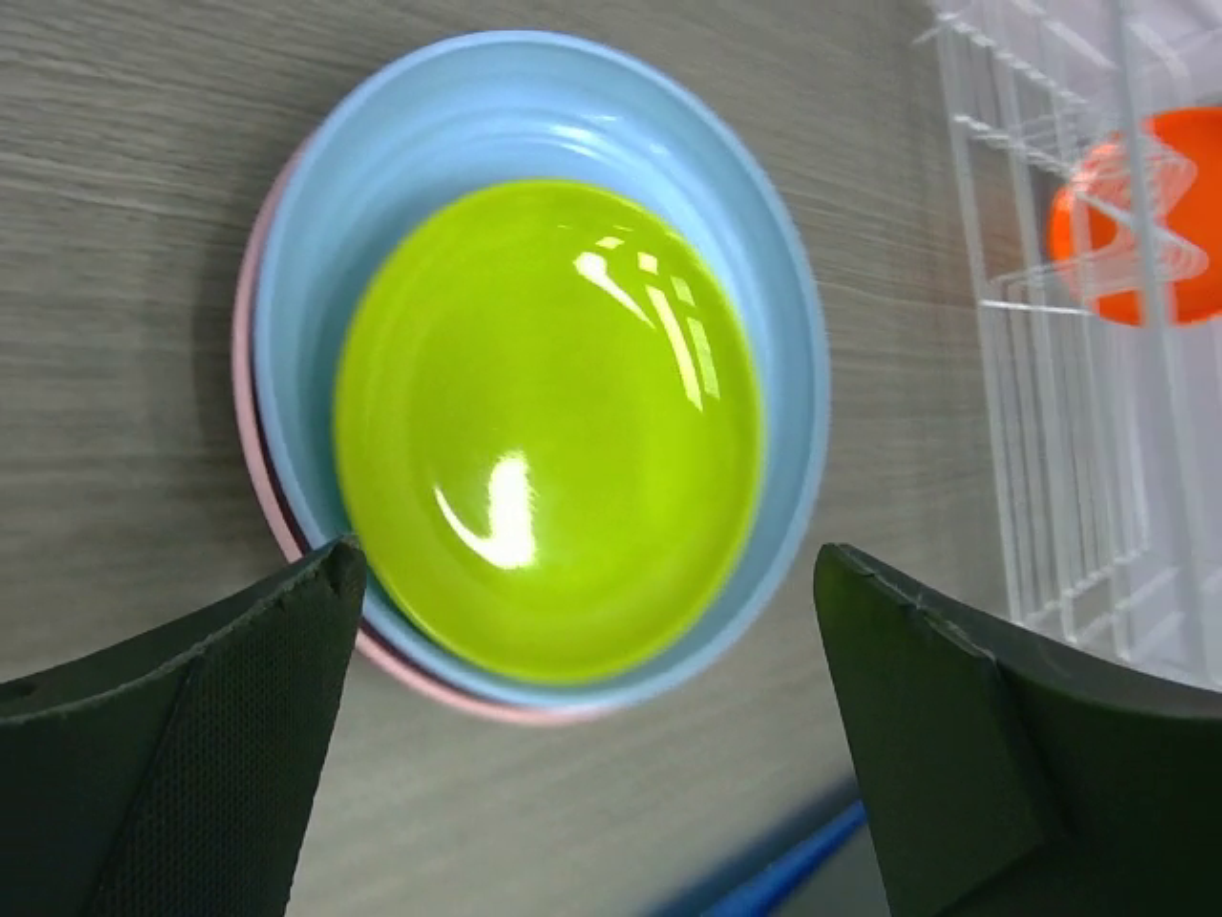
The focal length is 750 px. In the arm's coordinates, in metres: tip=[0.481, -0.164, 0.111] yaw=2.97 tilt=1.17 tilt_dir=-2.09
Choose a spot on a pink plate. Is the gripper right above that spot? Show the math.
Pink plate: at (379, 654)
Where the gripper would land: (430, 564)
Error right in the image ≈ -0.017 m
Error up in the image ≈ -0.023 m
Image right, in the arm's axes = (cos(yaw), sin(yaw)) = (cos(2.97), sin(2.97)) = (-0.985, 0.171)
Image up, in the arm's axes = (-sin(yaw), cos(yaw)) = (-0.171, -0.985)
Move = error right * image right + error up * image up = -0.017 * (-0.985, 0.171) + (-0.023) * (-0.171, -0.985) = (0.021, 0.020) m
New position = tip + move = (0.481, -0.164) + (0.021, 0.020) = (0.502, -0.144) m
Distance to move = sqrt(0.021^2 + 0.020^2) = 0.029 m
Lined up (within 0.02 m)? 0.029 >= 0.02, so no
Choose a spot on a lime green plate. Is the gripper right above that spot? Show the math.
Lime green plate: at (548, 434)
Where the gripper would land: (430, 564)
Error right in the image ≈ 0.041 m
Error up in the image ≈ 0.042 m
Image right, in the arm's axes = (cos(yaw), sin(yaw)) = (cos(2.97), sin(2.97)) = (-0.985, 0.171)
Image up, in the arm's axes = (-sin(yaw), cos(yaw)) = (-0.171, -0.985)
Move = error right * image right + error up * image up = 0.041 * (-0.985, 0.171) + 0.042 * (-0.171, -0.985) = (-0.048, -0.034) m
New position = tip + move = (0.481, -0.164) + (-0.048, -0.034) = (0.433, -0.198) m
Distance to move = sqrt((-0.048)^2 + (-0.034)^2) = 0.059 m
Lined up (within 0.02 m)? 0.059 >= 0.02, so no
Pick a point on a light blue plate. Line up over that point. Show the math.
Light blue plate: at (482, 109)
Where the gripper would land: (430, 564)
Error right in the image ≈ 0.005 m
Error up in the image ≈ 0.132 m
Image right, in the arm's axes = (cos(yaw), sin(yaw)) = (cos(2.97), sin(2.97)) = (-0.985, 0.171)
Image up, in the arm's axes = (-sin(yaw), cos(yaw)) = (-0.171, -0.985)
Move = error right * image right + error up * image up = 0.005 * (-0.985, 0.171) + 0.132 * (-0.171, -0.985) = (-0.027, -0.129) m
New position = tip + move = (0.481, -0.164) + (-0.027, -0.129) = (0.454, -0.293) m
Distance to move = sqrt((-0.027)^2 + (-0.129)^2) = 0.132 m
Lined up before the move (within 0.02 m)? 0.132 >= 0.02, so no
